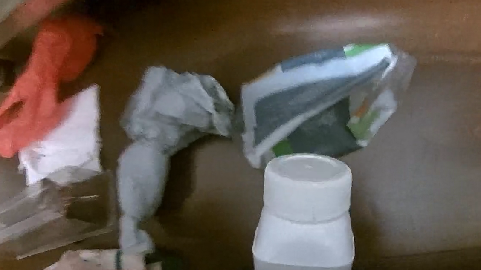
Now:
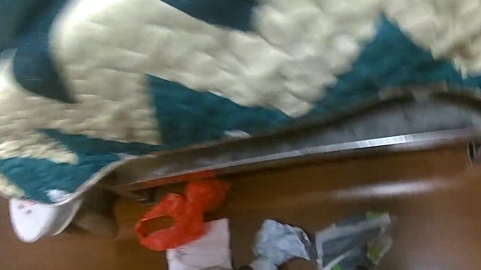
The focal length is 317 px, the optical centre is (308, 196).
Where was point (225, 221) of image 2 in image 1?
[94, 90]
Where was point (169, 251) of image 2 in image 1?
[20, 154]
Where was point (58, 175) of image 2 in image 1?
out of view
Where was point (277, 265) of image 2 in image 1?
[169, 154]
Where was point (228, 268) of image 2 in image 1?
[94, 169]
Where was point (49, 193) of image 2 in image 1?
out of view
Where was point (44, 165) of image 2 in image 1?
out of view
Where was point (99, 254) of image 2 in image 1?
out of view
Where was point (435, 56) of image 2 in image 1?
out of view
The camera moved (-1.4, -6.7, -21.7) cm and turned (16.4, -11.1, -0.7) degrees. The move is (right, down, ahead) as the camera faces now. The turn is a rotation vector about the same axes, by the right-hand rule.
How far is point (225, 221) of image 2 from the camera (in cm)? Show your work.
Match in image 1: (94, 90)
Lens distortion: too large to triangulate
Depth by eye: about 50.0 cm
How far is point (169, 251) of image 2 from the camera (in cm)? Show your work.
Match in image 1: (20, 154)
Lens distortion: too large to triangulate
Depth by eye: about 51.4 cm
